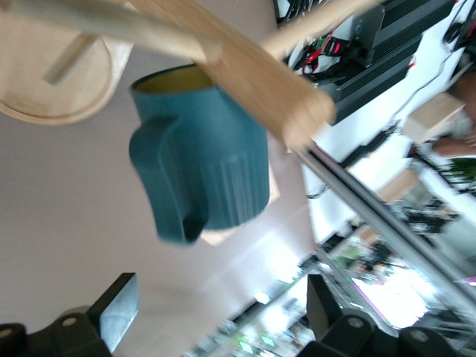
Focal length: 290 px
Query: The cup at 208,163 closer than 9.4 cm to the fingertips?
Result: Yes
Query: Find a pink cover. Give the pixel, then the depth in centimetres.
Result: I don't see any pink cover in this image.
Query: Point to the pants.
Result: I don't see the pants anywhere in the frame.
